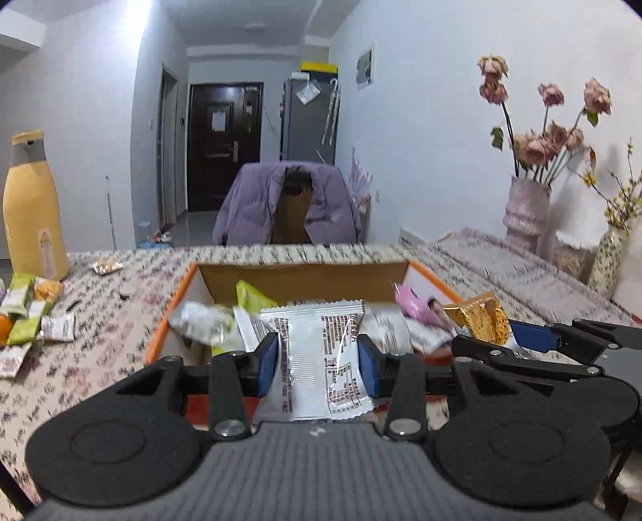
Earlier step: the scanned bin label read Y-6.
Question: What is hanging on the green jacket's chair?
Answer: The jacket is purple, not green; nothing else is clearly hanging there.

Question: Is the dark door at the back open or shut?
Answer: The dark door at the back is shut.

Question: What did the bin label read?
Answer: The bin label read Y-6.

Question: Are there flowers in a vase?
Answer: Yes, on the right.

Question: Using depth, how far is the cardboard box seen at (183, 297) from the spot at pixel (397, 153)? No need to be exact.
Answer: 1.7m.

